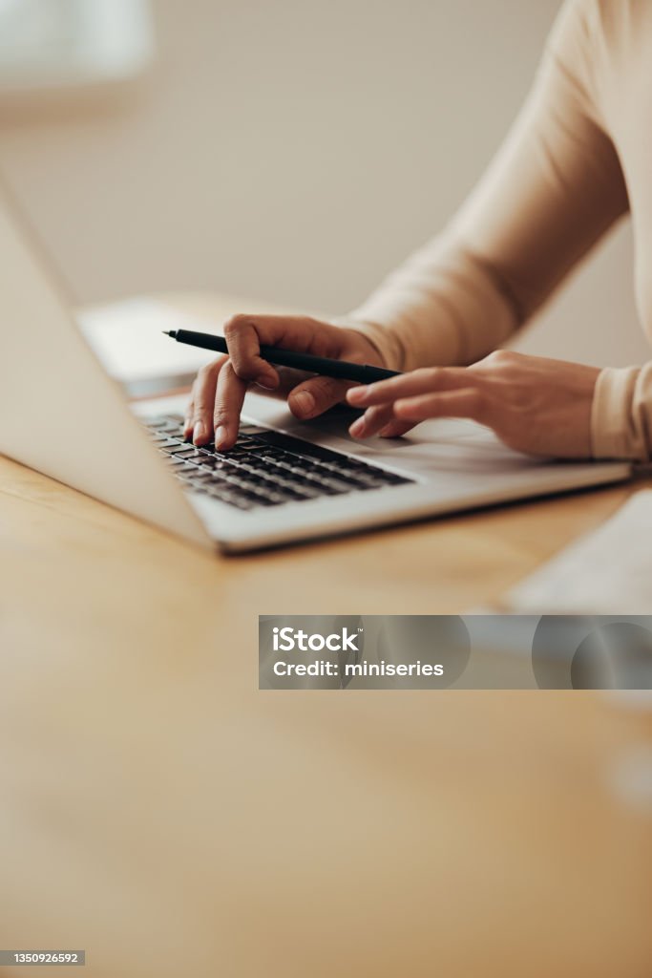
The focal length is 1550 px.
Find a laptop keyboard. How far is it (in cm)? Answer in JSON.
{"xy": [265, 467], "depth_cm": 92.2}
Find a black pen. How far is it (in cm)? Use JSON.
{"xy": [290, 357], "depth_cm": 103.4}
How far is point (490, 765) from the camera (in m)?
0.67
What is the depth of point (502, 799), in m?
0.65
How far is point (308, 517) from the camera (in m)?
0.84
